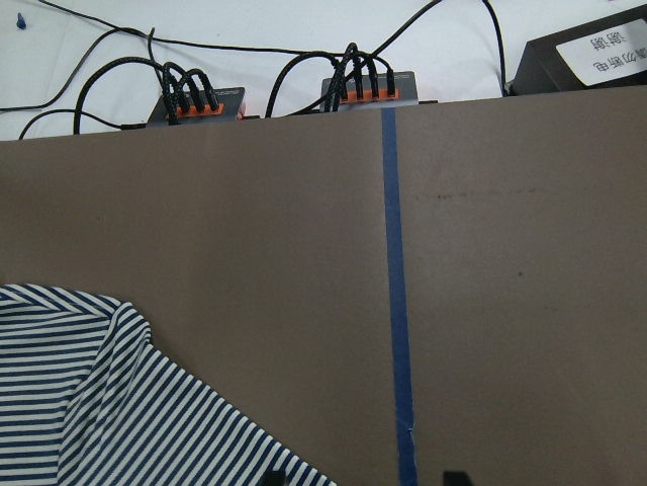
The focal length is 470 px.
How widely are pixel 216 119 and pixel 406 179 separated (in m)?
0.223

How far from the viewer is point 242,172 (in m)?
0.347

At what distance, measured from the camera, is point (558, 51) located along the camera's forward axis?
0.394m

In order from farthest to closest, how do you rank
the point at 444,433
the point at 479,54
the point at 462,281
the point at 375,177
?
the point at 479,54
the point at 375,177
the point at 462,281
the point at 444,433

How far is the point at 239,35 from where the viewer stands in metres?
0.548

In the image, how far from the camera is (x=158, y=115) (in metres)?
0.472

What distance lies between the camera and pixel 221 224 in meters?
0.332

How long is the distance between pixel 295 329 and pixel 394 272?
0.073 m

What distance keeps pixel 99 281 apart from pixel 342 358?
0.179m

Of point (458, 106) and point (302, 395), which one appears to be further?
point (458, 106)

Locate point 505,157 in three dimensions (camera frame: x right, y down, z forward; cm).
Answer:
(12.6, -5.8, 32.5)

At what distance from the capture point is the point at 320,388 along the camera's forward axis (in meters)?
0.280

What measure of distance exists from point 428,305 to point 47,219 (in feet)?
0.941

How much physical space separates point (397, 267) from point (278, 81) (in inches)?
8.27

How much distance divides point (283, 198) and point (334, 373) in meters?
0.126

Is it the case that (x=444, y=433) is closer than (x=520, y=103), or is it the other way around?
(x=444, y=433)

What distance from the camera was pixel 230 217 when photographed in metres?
0.333

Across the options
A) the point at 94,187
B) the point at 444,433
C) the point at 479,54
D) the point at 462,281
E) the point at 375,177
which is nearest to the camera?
the point at 444,433

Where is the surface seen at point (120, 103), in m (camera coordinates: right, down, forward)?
(-0.231, -0.156, 0.529)

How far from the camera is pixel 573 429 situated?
0.834 feet

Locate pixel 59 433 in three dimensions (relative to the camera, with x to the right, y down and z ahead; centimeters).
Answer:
(-16.4, 11.8, 28.7)

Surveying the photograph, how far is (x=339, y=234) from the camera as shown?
0.318 m

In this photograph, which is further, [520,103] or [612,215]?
[520,103]
